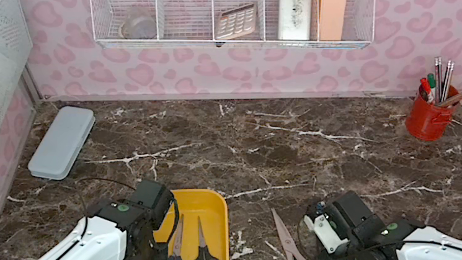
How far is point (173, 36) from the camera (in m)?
1.125
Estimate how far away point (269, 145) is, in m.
1.139
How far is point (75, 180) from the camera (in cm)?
107.1
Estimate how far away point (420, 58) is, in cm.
119.2
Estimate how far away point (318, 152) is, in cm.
112.0
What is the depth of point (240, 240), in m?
0.972
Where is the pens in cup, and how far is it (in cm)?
(435, 87), 110.4 cm
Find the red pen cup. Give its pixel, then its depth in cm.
(425, 120), 112.3 cm
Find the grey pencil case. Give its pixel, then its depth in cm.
(57, 149), 110.2 cm
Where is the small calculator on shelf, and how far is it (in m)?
(239, 21), 0.963 m
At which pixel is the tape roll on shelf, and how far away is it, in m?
(136, 28), 0.946 m
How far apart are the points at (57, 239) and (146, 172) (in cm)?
23.8
